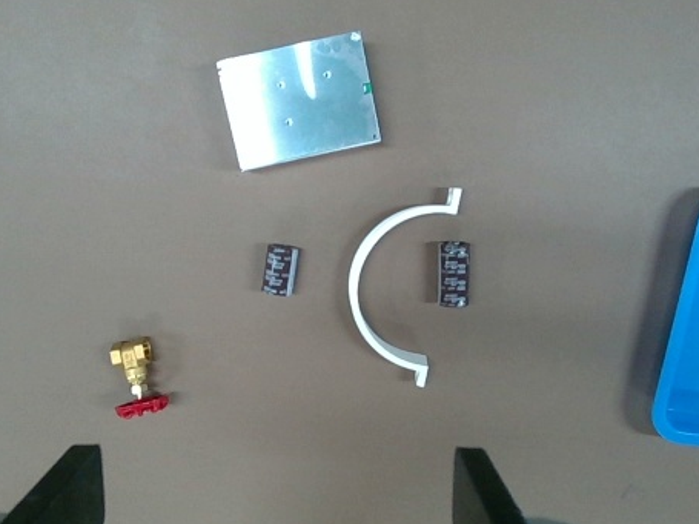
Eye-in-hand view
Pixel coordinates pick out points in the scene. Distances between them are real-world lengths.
> How far off is pixel <157, 45> from pixel <649, 72>? A rough figure will do.
About 0.47 m apart.
> Can you tell how far pixel <649, 72> is from the camera? A rough figure will do.
I'd say 0.58 m.
> At what distance from the camera does pixel <378, 375> appear? A rough figure will do.
I'd say 0.62 m.
> Could you check if pixel <504, 340> is closer to the camera than 1.2 m? Reply YES or NO.
YES
> Tell me how far into the scene pixel <157, 45> sits, measured from the camera. A rough figure will do.
Approximately 0.54 m.
> Could you work out the distance between pixel <504, 340> and pixel <389, 318>? A rough figure will do.
roughly 0.12 m
> Estimate how far from the lens pixel <211, 338> is. A rough figure will do.
It's 0.60 m away.
